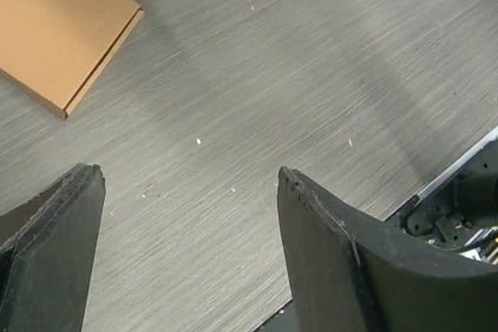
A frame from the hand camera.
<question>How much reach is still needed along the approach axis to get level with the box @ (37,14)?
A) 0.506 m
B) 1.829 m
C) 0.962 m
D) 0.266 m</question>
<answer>D)</answer>
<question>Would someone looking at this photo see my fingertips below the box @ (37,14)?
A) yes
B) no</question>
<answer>A)</answer>
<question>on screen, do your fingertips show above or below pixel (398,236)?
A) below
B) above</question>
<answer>B)</answer>
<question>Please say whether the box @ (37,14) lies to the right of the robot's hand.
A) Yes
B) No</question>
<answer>B)</answer>
